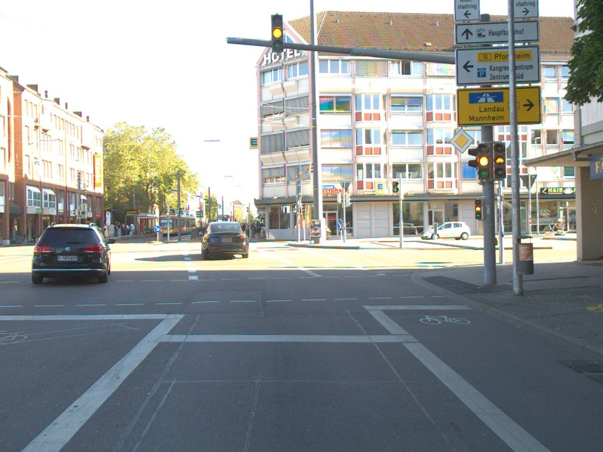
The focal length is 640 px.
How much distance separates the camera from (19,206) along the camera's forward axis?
239 feet

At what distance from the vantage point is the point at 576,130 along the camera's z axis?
2029 centimetres

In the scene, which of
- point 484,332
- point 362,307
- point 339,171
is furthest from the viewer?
point 339,171

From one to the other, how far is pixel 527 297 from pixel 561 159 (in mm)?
8070

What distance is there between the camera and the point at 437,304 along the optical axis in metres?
11.5

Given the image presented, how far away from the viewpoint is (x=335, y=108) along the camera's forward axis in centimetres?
5839

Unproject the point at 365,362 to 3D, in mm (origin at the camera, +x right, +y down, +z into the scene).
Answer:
(680, 1386, 6791)

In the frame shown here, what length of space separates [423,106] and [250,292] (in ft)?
162

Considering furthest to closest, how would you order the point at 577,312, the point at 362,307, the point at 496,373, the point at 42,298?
the point at 42,298 → the point at 362,307 → the point at 577,312 → the point at 496,373

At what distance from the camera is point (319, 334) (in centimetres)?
847

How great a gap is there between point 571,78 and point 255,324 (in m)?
7.89

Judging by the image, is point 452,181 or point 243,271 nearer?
point 243,271

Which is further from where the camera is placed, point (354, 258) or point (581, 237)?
point (354, 258)

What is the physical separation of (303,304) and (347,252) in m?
16.7

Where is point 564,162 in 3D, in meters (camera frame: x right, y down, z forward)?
(8.08, -1.85, 19.39)

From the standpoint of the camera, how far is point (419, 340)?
26.5ft

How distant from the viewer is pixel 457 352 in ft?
23.7

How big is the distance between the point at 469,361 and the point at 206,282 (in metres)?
9.85

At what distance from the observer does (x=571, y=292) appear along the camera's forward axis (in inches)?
490

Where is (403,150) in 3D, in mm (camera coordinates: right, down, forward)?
(9545, -6718, 59063)

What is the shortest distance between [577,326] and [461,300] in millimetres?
3584

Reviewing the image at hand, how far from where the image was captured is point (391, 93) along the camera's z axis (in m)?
58.8

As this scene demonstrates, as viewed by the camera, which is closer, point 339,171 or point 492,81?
point 492,81
